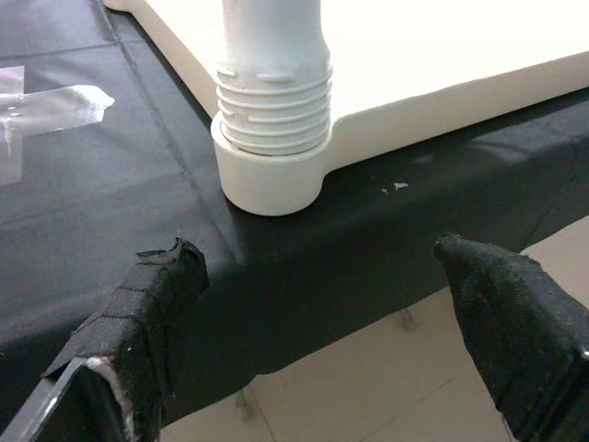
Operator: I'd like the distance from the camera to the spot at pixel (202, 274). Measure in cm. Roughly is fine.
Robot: approx. 10cm
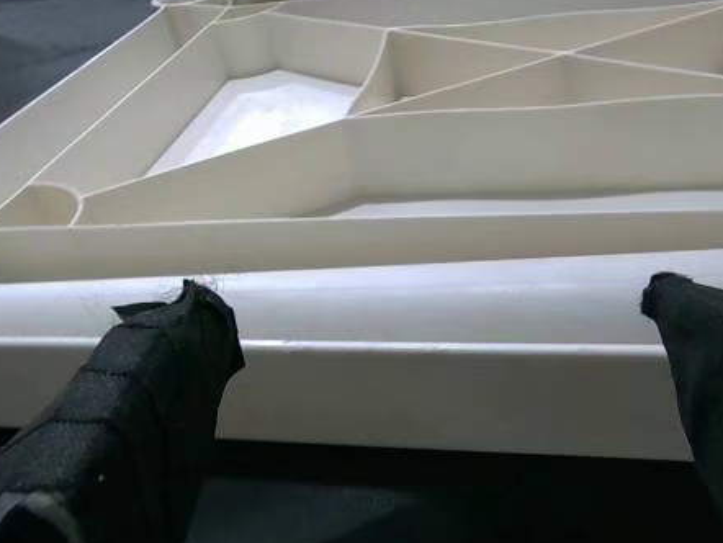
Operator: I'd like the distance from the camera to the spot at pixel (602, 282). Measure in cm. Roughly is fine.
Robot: approx. 12cm
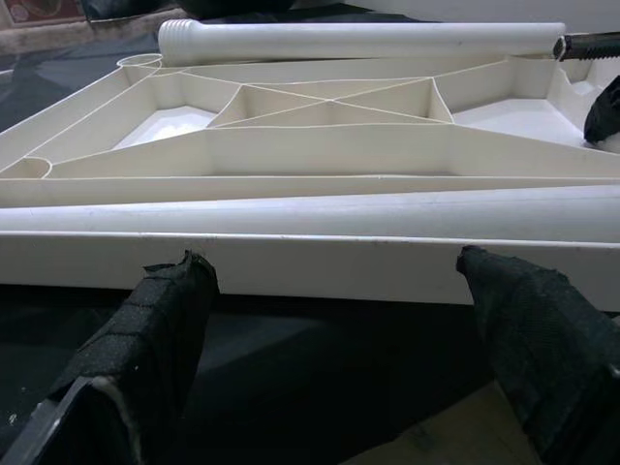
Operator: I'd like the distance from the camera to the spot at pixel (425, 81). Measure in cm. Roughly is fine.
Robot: approx. 26cm
